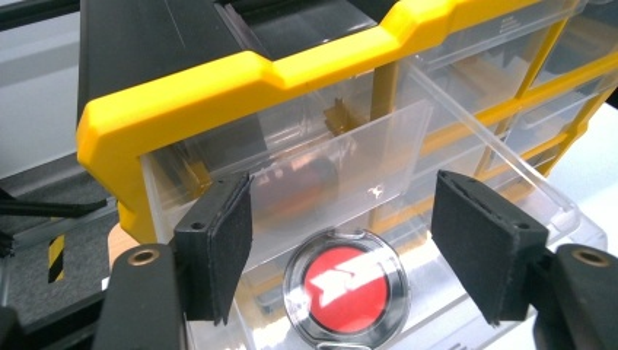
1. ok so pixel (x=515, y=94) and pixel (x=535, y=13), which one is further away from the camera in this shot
pixel (x=515, y=94)
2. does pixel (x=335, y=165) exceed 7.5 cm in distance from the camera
yep
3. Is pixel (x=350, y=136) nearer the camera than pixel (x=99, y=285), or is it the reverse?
pixel (x=350, y=136)
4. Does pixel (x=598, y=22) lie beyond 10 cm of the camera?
yep
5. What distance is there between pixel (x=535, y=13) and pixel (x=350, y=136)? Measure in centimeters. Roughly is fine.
13
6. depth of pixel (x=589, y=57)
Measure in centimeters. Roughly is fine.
25
